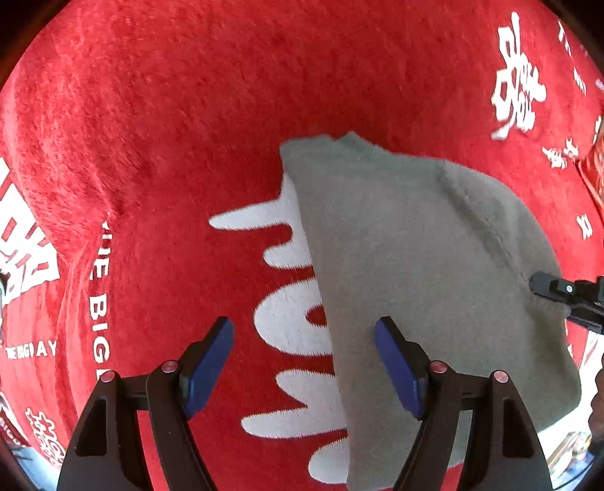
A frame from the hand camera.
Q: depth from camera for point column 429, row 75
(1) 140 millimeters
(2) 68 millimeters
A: (1) 140 millimeters
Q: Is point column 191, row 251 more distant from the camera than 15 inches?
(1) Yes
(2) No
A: (2) No
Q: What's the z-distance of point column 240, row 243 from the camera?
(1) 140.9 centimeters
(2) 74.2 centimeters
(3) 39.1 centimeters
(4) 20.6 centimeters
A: (4) 20.6 centimeters
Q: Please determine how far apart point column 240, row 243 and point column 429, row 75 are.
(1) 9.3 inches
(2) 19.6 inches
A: (1) 9.3 inches
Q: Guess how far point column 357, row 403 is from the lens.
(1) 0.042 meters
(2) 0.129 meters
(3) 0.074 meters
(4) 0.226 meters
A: (2) 0.129 meters
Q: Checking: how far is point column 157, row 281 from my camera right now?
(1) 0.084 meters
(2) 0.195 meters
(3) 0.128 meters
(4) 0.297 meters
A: (2) 0.195 meters
